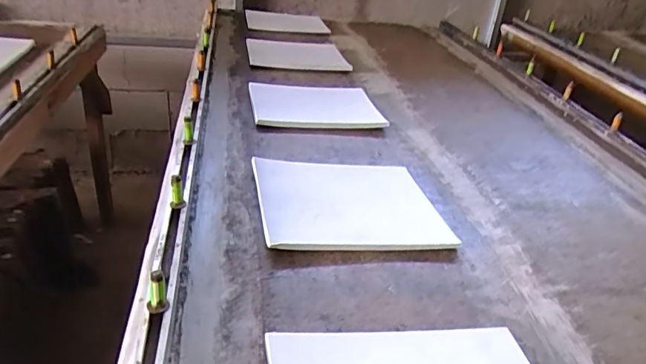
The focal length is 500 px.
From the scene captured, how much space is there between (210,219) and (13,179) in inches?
41.92

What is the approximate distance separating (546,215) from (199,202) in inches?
21.91

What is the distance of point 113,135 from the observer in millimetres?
2213

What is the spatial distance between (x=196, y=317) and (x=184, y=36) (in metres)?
1.888

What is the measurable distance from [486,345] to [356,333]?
14.2 cm

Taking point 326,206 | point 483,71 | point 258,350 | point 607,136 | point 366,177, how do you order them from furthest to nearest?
point 483,71
point 607,136
point 366,177
point 326,206
point 258,350

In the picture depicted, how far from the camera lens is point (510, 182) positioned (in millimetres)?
911

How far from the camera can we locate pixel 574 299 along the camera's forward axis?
2.121 ft

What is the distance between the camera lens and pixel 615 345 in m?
0.580

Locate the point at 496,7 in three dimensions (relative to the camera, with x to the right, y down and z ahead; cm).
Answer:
(91.0, -91.4, 263.0)

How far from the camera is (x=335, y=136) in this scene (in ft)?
3.269

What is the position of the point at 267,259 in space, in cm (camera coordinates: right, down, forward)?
(-7.1, 10.0, 64.6)

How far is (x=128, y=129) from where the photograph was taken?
7.359 feet

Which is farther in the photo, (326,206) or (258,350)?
(326,206)

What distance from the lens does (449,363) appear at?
0.514 metres

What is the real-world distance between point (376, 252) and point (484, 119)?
0.620 metres

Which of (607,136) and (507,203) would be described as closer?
(507,203)

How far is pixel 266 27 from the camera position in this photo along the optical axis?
1.658 m

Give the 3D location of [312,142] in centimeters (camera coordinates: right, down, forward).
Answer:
(-1.9, -7.5, 94.8)

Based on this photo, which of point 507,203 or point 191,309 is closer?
point 191,309

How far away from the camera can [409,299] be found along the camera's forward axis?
2.003 ft

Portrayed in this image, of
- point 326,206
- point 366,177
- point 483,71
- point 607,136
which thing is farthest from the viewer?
point 483,71

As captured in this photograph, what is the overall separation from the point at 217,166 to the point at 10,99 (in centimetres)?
57.3
